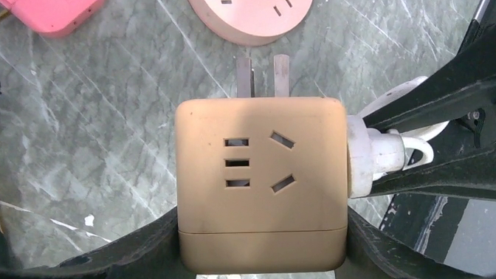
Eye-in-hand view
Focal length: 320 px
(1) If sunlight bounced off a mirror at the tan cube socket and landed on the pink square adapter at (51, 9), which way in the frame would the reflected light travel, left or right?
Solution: left
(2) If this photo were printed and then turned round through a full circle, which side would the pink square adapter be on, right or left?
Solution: left
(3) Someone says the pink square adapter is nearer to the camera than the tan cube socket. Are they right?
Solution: no
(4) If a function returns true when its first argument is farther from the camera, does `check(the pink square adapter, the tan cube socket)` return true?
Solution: yes
